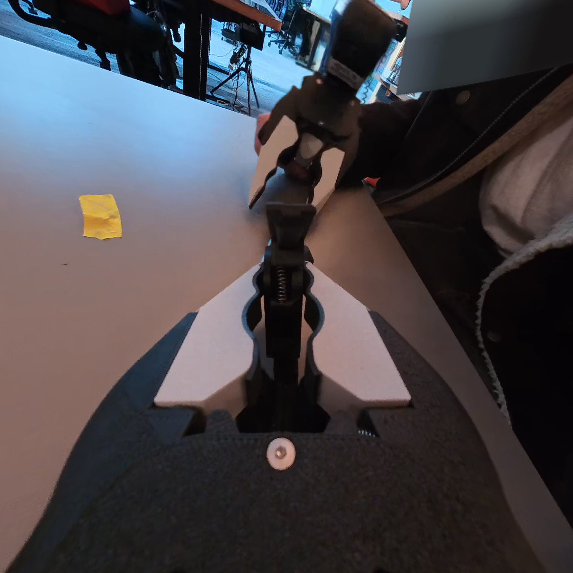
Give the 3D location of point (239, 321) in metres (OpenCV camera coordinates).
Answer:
(-0.017, 0.013, 0.090)

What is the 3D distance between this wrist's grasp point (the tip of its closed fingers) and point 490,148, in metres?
0.312

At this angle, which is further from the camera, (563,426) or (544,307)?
(544,307)

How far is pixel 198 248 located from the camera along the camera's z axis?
8.67 inches

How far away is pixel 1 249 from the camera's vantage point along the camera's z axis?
0.535 feet

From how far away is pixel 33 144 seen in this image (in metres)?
0.231

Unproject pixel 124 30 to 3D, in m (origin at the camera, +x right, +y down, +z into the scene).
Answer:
(-0.824, -1.299, 1.219)

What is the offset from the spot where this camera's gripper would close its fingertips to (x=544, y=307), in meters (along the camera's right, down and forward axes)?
(0.269, 0.036, 0.098)

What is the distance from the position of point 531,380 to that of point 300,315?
0.290 meters

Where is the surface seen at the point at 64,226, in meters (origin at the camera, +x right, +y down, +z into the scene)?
(-0.175, -0.047, 0.189)

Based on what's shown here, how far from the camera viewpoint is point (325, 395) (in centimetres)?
7.1

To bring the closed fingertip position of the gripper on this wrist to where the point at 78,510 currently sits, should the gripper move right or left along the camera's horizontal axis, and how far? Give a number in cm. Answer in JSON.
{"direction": "left", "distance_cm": 3.9}

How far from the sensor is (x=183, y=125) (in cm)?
35.1

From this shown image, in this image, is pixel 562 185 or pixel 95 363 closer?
pixel 95 363

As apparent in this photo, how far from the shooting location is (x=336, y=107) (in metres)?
0.259

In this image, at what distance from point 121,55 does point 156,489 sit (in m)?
2.144

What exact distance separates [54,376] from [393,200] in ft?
1.521

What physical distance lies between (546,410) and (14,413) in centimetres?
40.7

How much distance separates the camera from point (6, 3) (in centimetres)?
201.8

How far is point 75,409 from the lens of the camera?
4.99 inches

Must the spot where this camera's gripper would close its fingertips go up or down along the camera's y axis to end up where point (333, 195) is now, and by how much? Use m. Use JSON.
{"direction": "up", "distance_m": 0.128}

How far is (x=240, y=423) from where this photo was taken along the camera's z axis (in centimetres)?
14.7

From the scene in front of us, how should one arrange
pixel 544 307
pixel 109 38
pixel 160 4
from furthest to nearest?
1. pixel 160 4
2. pixel 109 38
3. pixel 544 307

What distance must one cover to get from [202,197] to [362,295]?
0.675 feet

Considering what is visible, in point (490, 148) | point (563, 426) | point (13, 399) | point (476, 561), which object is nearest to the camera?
point (476, 561)

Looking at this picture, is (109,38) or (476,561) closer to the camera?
(476,561)
